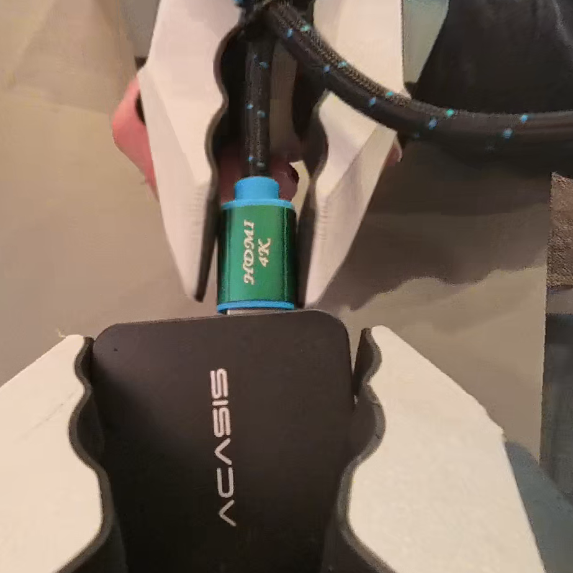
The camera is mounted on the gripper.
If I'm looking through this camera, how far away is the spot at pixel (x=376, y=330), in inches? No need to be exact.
5 inches
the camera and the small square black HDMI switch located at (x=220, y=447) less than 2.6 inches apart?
Nope
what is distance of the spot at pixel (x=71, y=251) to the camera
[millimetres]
312 millimetres
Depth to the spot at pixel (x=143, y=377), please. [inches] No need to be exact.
4 inches
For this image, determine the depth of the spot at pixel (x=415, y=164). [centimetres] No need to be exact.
35 centimetres
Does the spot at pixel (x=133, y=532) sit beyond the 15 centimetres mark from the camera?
Nope
